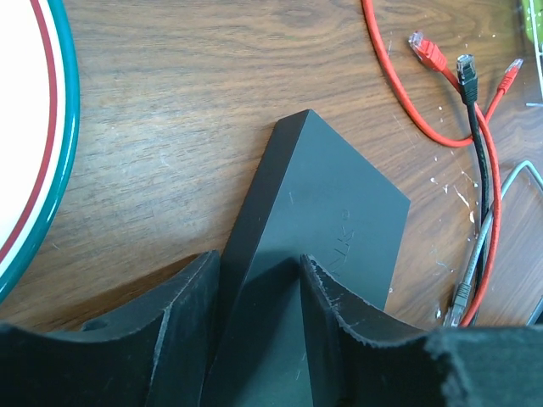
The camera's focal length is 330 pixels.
Which direction, left or right, would a camera pan that heads away from the loose black plug at pixel column 467, row 68?
Left
Spin the picture half a turn in its own plane. Which side of the switch at pixel column 331, row 203 is the loose black plug at pixel column 467, row 68 on then, right or left?
Left
Suppose you skip the switch at pixel column 331, row 203 except when it is nearer the camera than the loose black plug at pixel column 467, row 68. Do you skip the switch at pixel column 331, row 203?
No
Would the loose black plug at pixel column 467, row 68 lead if the switch at pixel column 331, row 203 and the loose black plug at pixel column 467, row 68 got reeled in toward the camera together?
No
